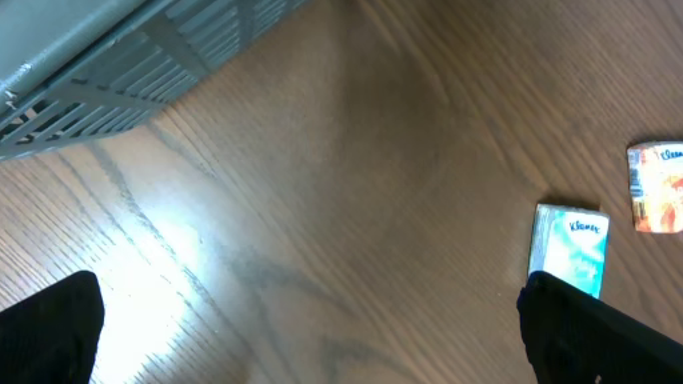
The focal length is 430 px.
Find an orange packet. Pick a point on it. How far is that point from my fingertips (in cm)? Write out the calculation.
Where the fingertips would meet: pixel (303, 298), depth ≈ 9.5 cm
Orange packet: pixel (667, 163), depth ≈ 35.5 cm
Forward = object depth - fingertip depth = 35.5 - 9.5 = 26.0 cm
Right of the fingertips ≈ 29.9 cm
Down from the fingertips ≈ -1.9 cm
Total distance = √(forward² + right² + down²) = √(26.0² + 29.9² + (-1.9)²) = 39.7 cm
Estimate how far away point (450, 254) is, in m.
0.366
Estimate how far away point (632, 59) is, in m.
0.385
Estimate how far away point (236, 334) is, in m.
0.350
